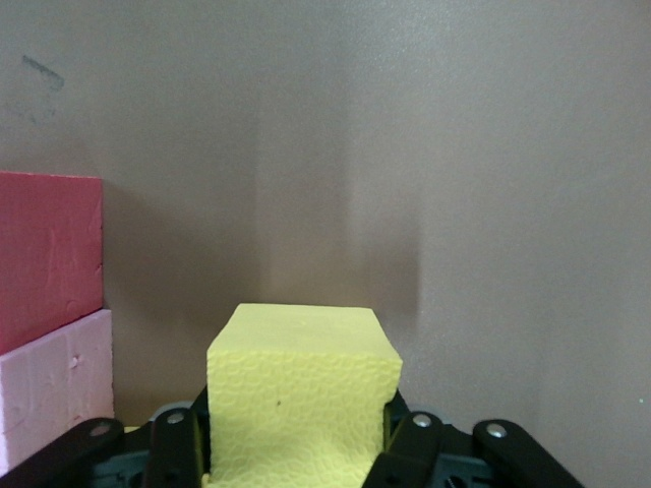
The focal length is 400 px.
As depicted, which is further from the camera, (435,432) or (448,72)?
(448,72)

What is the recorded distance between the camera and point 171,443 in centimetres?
9.9

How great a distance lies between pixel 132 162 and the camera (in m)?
0.17

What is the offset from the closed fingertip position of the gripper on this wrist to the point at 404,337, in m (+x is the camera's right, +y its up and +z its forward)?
(0.045, 0.021, 0.016)

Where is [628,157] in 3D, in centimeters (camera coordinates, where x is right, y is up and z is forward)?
(12.9, 3.9, 16.9)

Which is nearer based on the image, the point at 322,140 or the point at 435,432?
the point at 435,432

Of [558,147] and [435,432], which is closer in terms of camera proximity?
[435,432]

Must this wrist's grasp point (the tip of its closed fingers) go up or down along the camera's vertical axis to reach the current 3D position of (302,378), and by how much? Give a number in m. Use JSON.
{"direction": "up", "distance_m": 0.023}

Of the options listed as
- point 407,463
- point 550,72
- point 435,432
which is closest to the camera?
point 407,463

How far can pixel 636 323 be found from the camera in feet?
0.58

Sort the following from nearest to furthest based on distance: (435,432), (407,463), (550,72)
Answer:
(407,463) < (435,432) < (550,72)

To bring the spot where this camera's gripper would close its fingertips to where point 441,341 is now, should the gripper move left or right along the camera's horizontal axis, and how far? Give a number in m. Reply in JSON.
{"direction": "right", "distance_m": 0.062}

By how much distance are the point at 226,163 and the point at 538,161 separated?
136 millimetres

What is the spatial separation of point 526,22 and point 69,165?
20.7 centimetres

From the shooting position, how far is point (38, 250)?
0.461 feet

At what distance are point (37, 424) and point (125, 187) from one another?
98 millimetres

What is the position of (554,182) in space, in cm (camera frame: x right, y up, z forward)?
(9.9, 2.9, 17.1)

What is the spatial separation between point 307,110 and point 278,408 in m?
0.12

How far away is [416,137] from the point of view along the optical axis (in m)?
0.17

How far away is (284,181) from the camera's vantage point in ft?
0.57

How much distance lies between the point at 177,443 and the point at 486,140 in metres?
0.16

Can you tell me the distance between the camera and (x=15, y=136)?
17.4 cm

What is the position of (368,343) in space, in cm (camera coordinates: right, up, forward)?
(1.3, -3.2, 13.1)

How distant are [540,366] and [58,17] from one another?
0.863 ft

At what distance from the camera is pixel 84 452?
0.10 meters

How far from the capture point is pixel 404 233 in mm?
175

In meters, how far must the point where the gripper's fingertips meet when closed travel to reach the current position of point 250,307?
0.04
